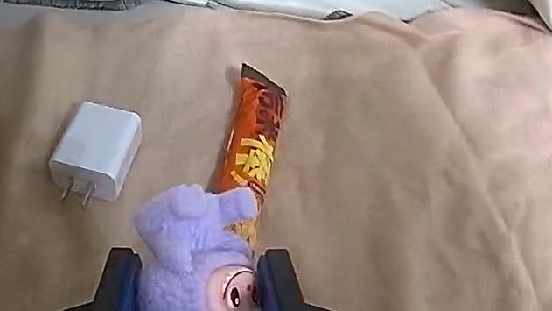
On a slide of this picture viewed from its reverse side, which way from the charger is the purple toy, right or left?

Left.

Sorting by position in the frame with the lowest in the image listed first, which of the purple toy or the charger comes first?

The purple toy.

If a plate must go to the right of both the snack bar and the charger in the image, which one must it go beside, the charger or the snack bar?

The snack bar.

Suppose a depth sensor read the purple toy as exactly as far away as the snack bar, and the reading for the snack bar was accurate. Was the reading for the purple toy too high or too low?

Too high.

